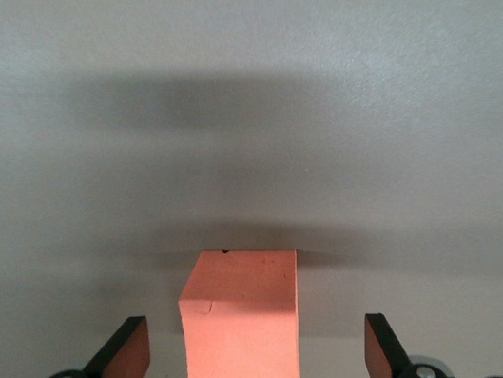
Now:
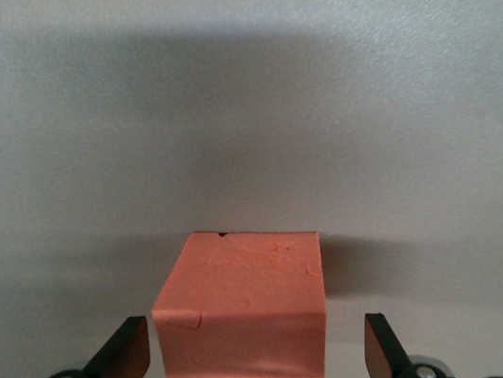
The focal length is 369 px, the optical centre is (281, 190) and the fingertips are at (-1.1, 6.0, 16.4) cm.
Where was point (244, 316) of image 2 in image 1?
[240, 305]
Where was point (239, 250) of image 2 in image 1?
[237, 263]
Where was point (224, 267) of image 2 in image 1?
[227, 273]
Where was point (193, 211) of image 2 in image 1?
[204, 233]
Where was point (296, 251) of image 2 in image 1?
[278, 263]
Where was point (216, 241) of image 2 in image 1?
[221, 256]
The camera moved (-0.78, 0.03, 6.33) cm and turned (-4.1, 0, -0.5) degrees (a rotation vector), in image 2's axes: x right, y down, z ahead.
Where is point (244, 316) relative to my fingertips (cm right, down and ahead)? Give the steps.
In image 1: (240, 305)
Lens distortion: small
Without the rotation = (240, 305) rotated by (4.1, 0, 0.5) degrees = (240, 276)
Disparity in y = 276 − 316 = -40 px
Pixels from centre = 276 − 190 = 86 px
Depth = (focal length × move down − pixels from centre × move ahead) / disparity = (369 × 0.03 − 86 × 6.33) / (-40) = (11.07 − 544.38) / (-40) = -533.31 / (-40) = 13.3 cm
Right of the camera = (x − centre x) × depth / focal length = (244 − 281) × 13.3 / 369 = -1.3 cm
Down from the camera = (y − centre y) × depth / focal length = (316 − 190) × 13.3 / 369 = 4.5 cm
Offset = (right, down, depth) − fingertips = (-1.3, 4.5, 13.3) − (-1.1, 6.0, 16.4) = (-0.2, -1.5, -3.1) cm
Is that point where the fingertips would close? maybe
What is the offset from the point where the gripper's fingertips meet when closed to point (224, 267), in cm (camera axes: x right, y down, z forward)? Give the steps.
In image 1: (227, 273)
Lens distortion: small
Without the rotation = (227, 273) rotated by (4.1, 0, 0.5) degrees = (227, 245)
Disparity in y = 245 − 267 = -22 px
Pixels from centre = 245 − 190 = 55 px
Depth = (focal length × move down − pixels from centre × move ahead) / disparity = (369 × 0.03 − 55 × 6.33) / (-22) = (11.07 − 348.15) / (-22) = -337.08 / (-22) = 15.3 cm
Right of the camera = (x − centre x) × depth / focal length = (224 − 281) × 15.3 / 369 = -2.4 cm
Down from the camera = (y − centre y) × depth / focal length = (267 − 190) × 15.3 / 369 = 3.2 cm
Offset = (right, down, depth) − fingertips = (-2.4, 3.2, 15.3) − (-1.1, 6.0, 16.4) = (-1.3, -2.8, -1.1) cm
Is that point where the fingertips would close? no
